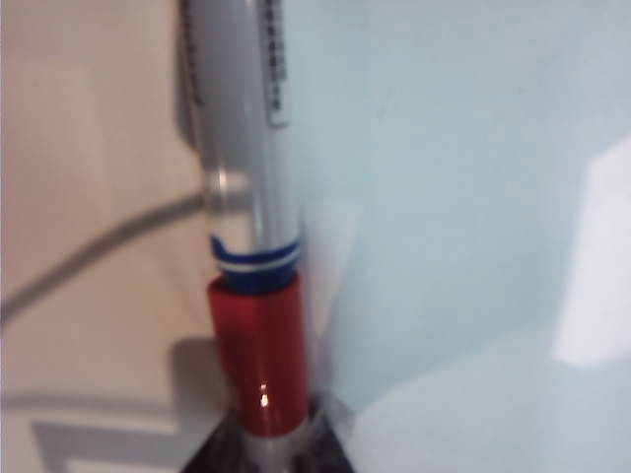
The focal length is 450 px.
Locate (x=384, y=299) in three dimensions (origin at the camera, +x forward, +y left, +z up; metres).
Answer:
(0.088, -0.012, -0.013)

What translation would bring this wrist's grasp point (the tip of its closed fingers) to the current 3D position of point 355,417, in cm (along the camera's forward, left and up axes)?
(0.4, -1.7, -0.3)

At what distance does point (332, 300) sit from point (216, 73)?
0.154 feet

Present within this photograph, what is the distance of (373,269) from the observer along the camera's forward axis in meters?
0.085

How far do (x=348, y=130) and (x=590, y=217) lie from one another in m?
0.044

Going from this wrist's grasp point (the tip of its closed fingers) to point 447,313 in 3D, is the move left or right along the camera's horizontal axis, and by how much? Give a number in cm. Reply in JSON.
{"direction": "right", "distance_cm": 3.3}

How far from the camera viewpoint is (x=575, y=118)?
71 mm

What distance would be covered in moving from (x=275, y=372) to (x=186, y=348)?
0.082ft

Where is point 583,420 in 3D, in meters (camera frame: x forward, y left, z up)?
(0.093, -0.054, -0.038)

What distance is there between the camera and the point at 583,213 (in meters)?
0.077

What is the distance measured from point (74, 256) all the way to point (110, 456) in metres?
0.053

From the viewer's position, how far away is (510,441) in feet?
0.320

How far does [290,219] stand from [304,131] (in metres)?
0.015

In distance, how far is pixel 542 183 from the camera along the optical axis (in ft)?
0.249

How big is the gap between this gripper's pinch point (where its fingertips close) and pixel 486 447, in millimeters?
46

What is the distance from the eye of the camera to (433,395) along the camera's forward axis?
0.312ft

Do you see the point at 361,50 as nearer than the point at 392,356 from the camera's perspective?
Yes

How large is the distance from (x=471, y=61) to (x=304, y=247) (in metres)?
0.042

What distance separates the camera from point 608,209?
76 millimetres

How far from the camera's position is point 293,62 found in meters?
0.073

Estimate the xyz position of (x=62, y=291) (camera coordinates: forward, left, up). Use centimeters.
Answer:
(9.4, 5.4, -1.2)

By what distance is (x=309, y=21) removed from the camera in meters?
0.070

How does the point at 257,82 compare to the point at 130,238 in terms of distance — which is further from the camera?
the point at 130,238

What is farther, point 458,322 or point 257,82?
point 458,322
